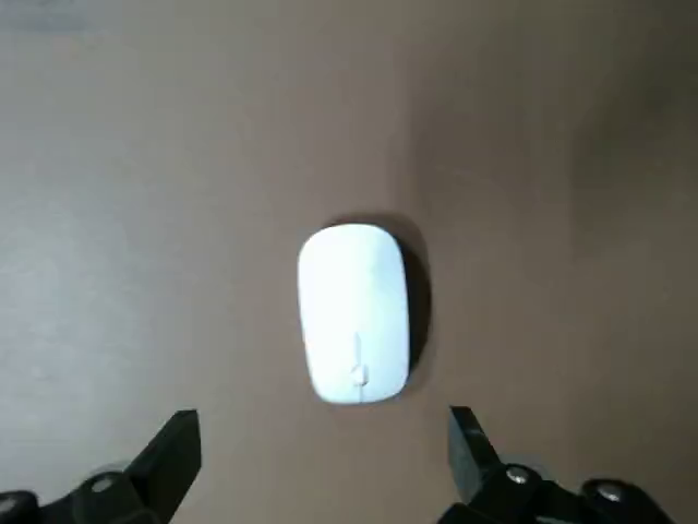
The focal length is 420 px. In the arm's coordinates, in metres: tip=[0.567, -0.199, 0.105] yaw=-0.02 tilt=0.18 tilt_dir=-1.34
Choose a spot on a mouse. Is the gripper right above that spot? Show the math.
Mouse: at (352, 283)
Where the gripper would land: (328, 320)
Offset right in the picture ~ 0.014 m
Offset up in the picture ~ 0.021 m
Picture right, in the arm's axes = (cos(yaw), sin(yaw)) = (cos(-0.02), sin(-0.02)) = (1.000, -0.020)
Picture up, in the arm's axes = (-sin(yaw), cos(yaw)) = (0.020, 1.000)
Move = offset right * picture right + offset up * picture up = 0.014 * (1.000, -0.020) + 0.021 * (0.020, 1.000) = (0.014, 0.021) m
New position = tip + move = (0.567, -0.199) + (0.014, 0.021) = (0.581, -0.178) m
Distance to move = sqrt(0.014**2 + 0.021**2) = 0.025 m
Lined up (within 0.02 m)? 0.025 >= 0.02, so no
